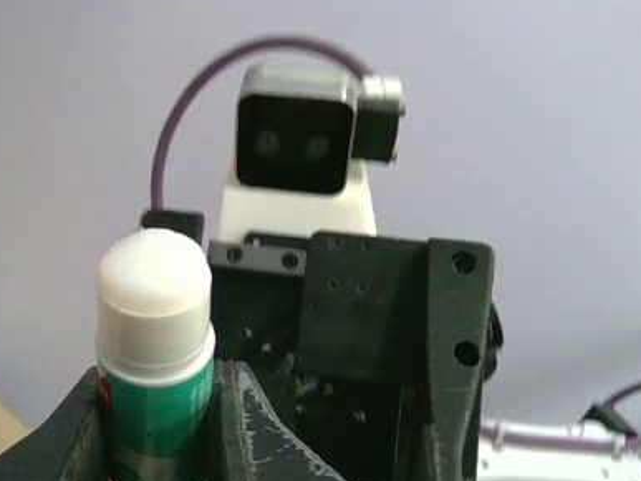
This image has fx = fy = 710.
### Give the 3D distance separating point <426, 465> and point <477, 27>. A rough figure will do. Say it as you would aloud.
fifty-eight centimetres

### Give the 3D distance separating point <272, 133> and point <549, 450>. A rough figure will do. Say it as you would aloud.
twenty-nine centimetres

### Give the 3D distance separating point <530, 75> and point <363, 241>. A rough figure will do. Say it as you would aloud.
fifty-three centimetres

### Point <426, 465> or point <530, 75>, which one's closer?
point <426, 465>

